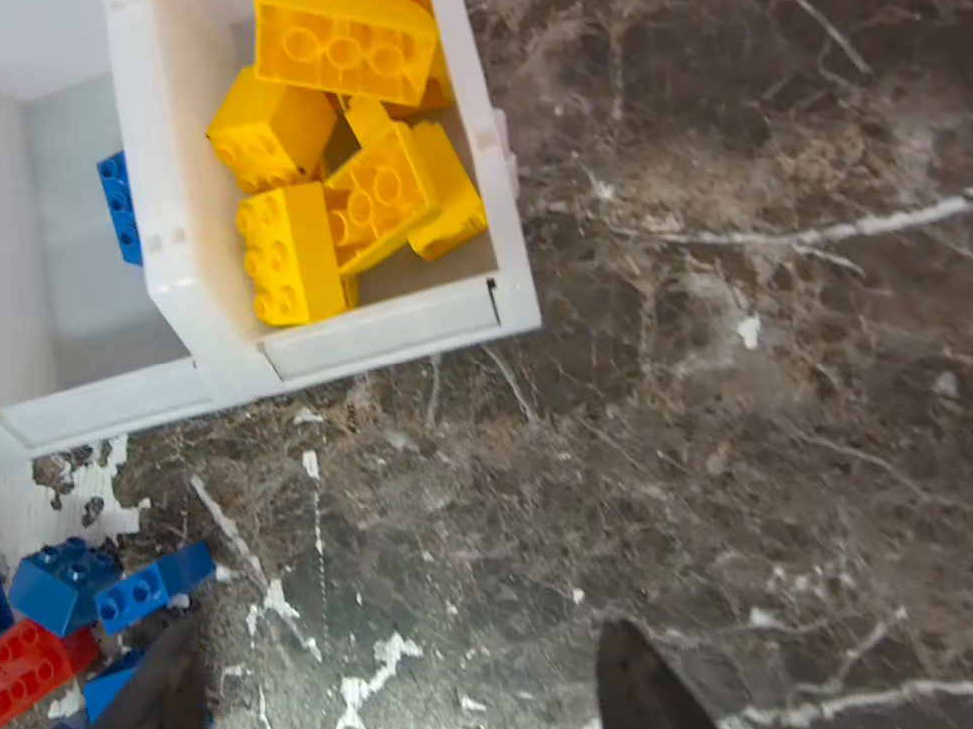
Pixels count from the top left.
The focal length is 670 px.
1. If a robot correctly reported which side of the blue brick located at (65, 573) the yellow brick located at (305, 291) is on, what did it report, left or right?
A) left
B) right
B) right
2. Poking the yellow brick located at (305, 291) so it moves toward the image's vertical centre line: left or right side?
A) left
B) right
A) left
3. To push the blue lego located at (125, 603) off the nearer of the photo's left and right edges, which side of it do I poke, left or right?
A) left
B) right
B) right
